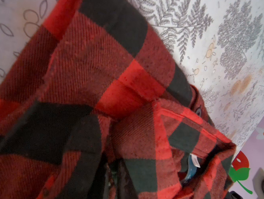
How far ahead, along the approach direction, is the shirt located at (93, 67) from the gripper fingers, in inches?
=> 0.5 in.
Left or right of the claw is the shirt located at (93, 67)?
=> Left.
